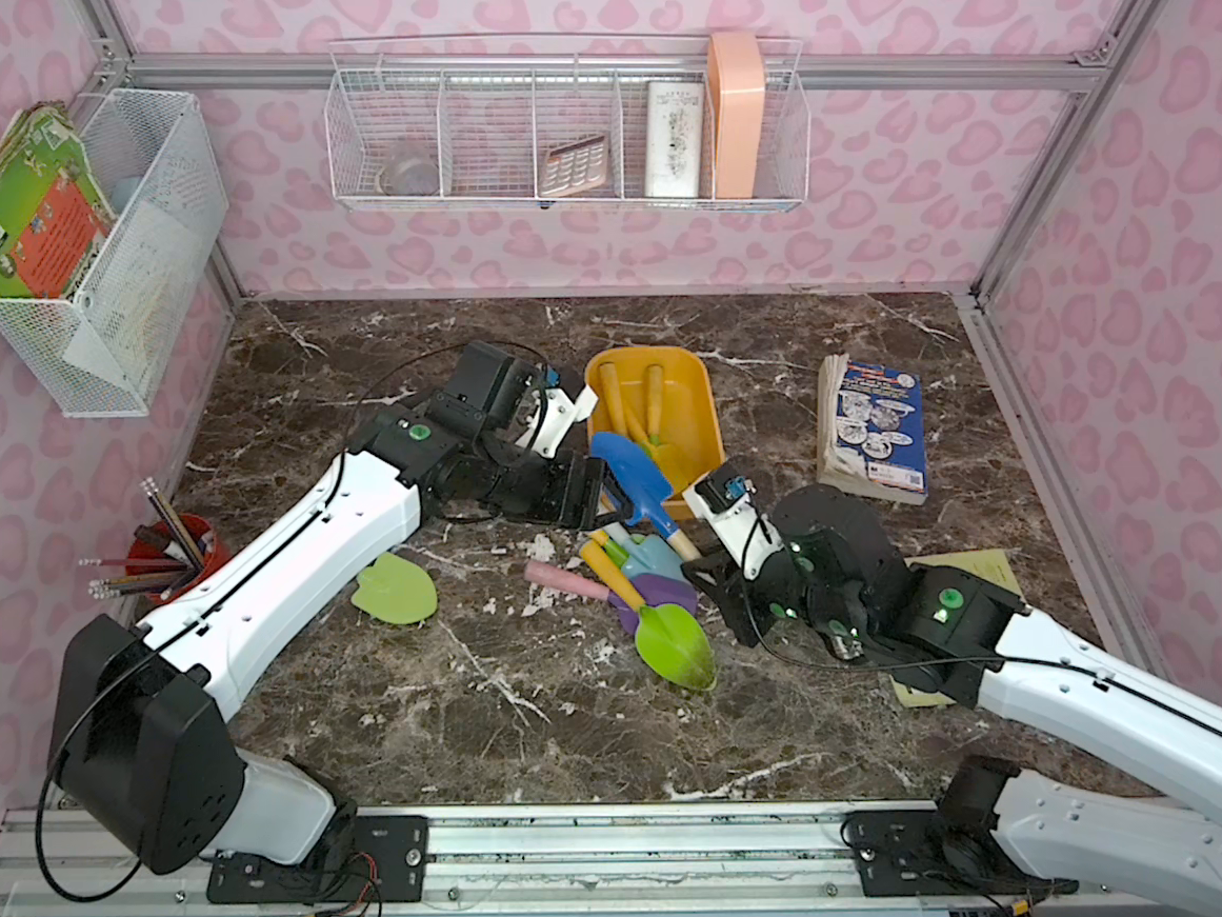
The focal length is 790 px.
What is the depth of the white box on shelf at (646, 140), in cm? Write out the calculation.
True span ≈ 13.7 cm
Edge pixels: (646, 198), (647, 81)
Span in the image = √((647 − 646)² + (198 − 81)²) = 117 px
Depth = focal length × true span ÷ span in the image = 790 × 13.7 ÷ 117 = 92.5 cm
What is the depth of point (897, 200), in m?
1.150
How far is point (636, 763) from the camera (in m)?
0.806
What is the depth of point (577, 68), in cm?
94.1
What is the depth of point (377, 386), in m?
1.126
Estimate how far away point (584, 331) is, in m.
1.191
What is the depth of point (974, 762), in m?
0.705
